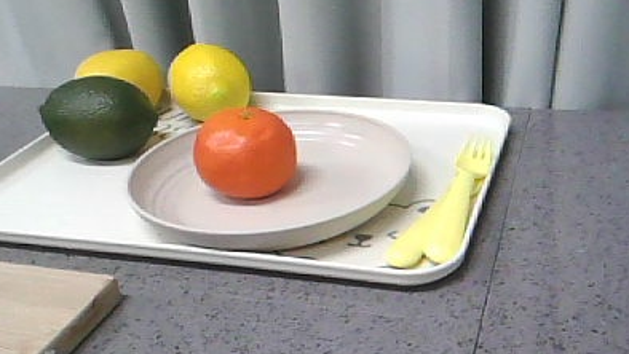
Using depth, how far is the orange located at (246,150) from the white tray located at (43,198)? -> 17.2 centimetres
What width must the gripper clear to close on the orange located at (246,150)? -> 6.9 centimetres
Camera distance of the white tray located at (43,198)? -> 58.1 centimetres
